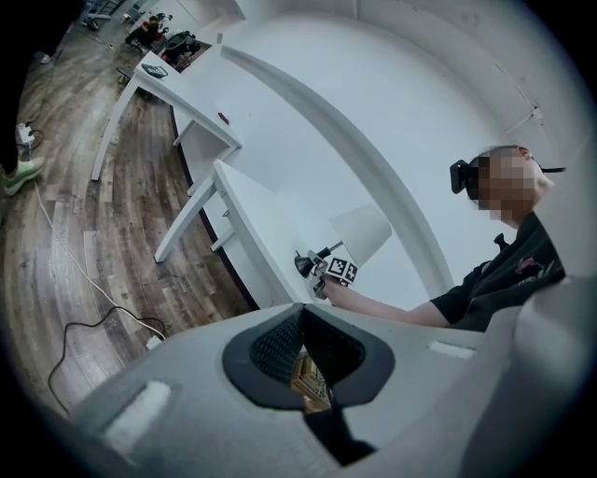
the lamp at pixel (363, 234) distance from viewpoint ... 0.45 metres
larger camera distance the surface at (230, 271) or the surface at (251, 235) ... The surface at (230, 271)
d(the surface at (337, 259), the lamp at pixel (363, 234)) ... 0.12 metres
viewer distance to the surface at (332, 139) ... 0.92 metres
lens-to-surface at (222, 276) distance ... 1.05 metres
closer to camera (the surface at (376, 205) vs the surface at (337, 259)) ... The surface at (337, 259)
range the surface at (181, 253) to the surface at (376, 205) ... 1.40 metres
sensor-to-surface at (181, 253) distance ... 0.84 metres
